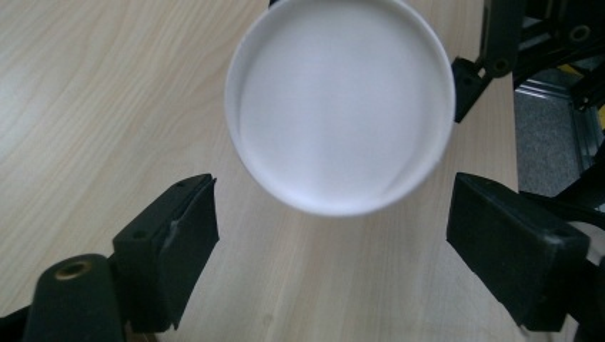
> I want to know how far pixel <39, 150> is from the camera.
215mm
> For this image, is pixel <363, 257> less than 300mm away from the camera?
yes
> Depth check: is pixel <431, 260> in front of pixel <601, 188> from the camera's point of view?
yes
> What depth does the camera see pixel <190, 270> at?
80mm
> Estimate how far from the lens pixel <149, 147> is.
222mm
